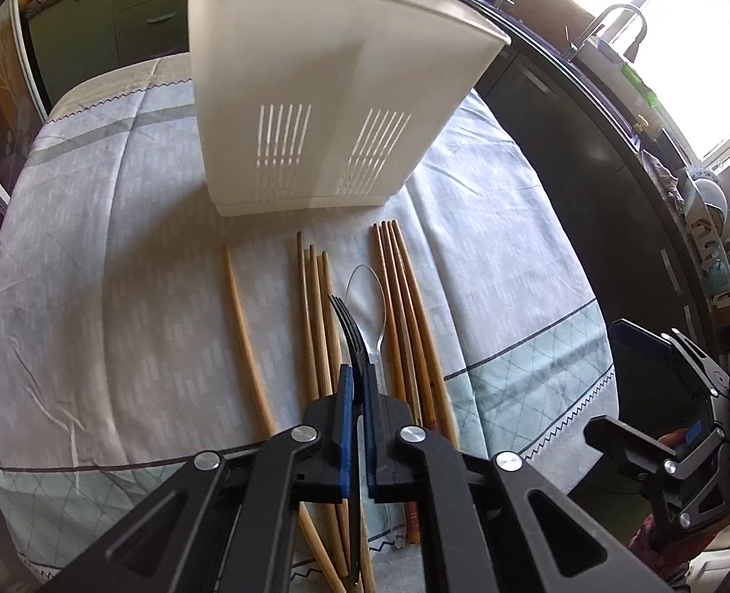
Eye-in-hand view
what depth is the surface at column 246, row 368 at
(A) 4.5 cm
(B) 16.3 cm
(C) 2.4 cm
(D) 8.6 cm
B

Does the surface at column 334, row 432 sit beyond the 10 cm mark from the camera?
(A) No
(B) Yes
A

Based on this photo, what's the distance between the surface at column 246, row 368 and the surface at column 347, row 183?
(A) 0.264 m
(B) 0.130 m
B

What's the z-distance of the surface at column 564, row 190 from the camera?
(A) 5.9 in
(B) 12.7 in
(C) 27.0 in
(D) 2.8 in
C

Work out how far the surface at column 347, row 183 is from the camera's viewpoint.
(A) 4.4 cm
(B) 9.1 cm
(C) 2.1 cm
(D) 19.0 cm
D

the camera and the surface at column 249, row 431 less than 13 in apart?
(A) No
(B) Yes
B

